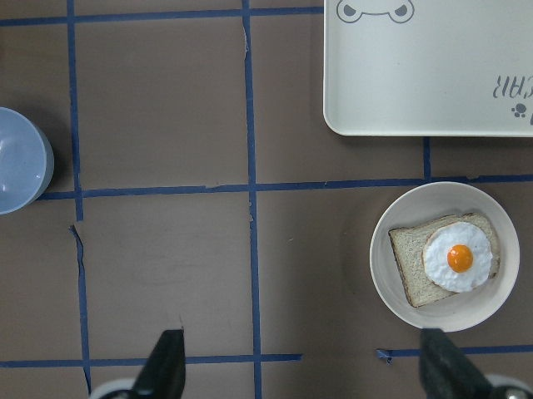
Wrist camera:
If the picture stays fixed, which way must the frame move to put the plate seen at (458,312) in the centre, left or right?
right
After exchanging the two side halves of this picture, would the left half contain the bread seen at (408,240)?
yes
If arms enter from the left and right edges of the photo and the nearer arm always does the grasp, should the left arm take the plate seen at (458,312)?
no
